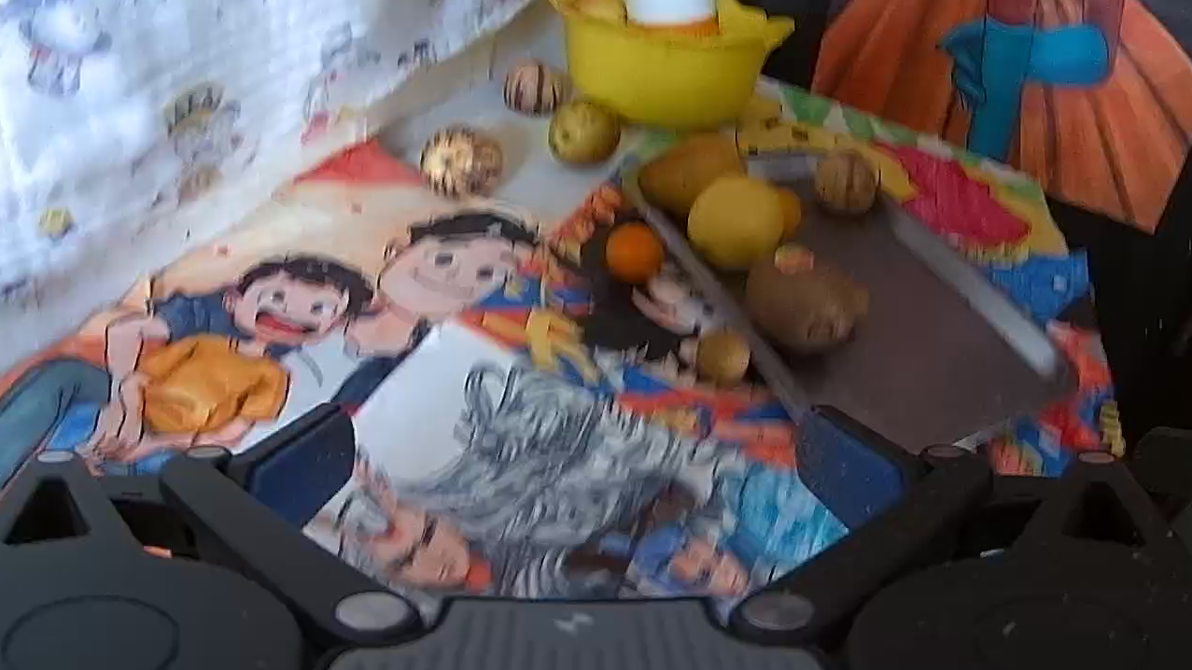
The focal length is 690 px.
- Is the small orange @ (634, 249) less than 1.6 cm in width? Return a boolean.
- false
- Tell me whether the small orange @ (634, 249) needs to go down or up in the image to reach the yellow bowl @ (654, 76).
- up
